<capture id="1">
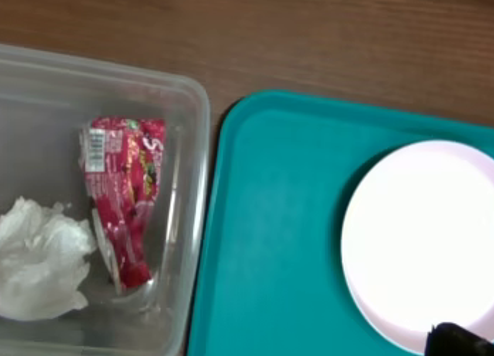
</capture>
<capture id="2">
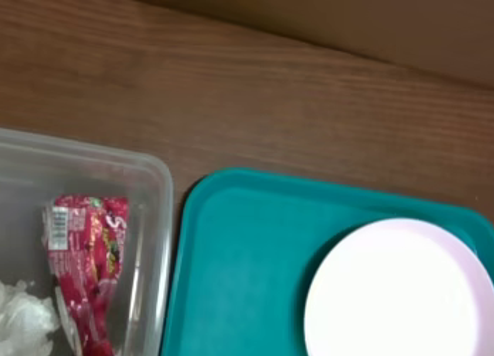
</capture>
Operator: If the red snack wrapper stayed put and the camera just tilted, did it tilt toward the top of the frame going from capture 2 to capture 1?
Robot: No.
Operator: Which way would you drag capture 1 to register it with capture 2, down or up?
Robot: Down.
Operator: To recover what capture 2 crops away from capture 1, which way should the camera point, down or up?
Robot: Down.
